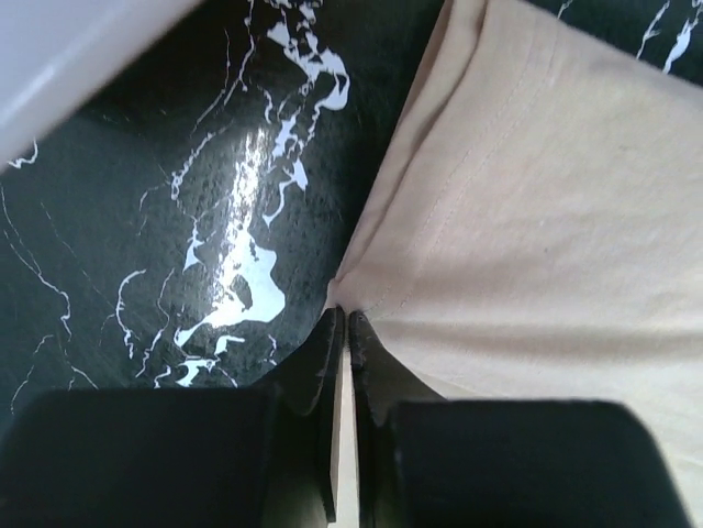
Quick one: depth of the tan cloth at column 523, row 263 in millimetres? Format: JSON
Answer: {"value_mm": 152}
Are the gripper and the tan cloth aligned to within 33 mm? Format: JSON
Answer: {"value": false}
